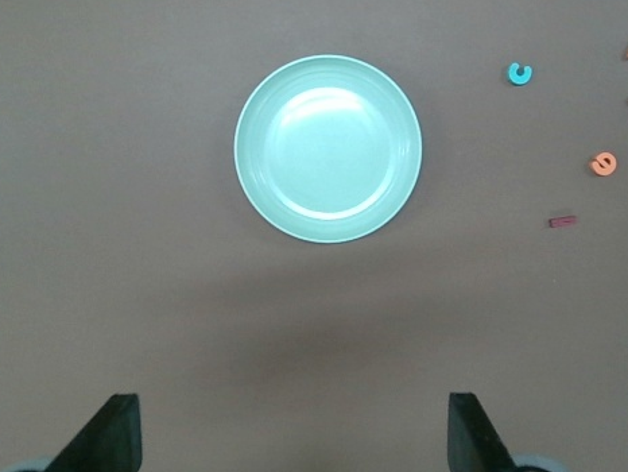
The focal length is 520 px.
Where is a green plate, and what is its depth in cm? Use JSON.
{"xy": [329, 130], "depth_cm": 56.5}
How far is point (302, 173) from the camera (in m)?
0.570
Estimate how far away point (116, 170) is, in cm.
57.4
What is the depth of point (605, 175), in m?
0.586
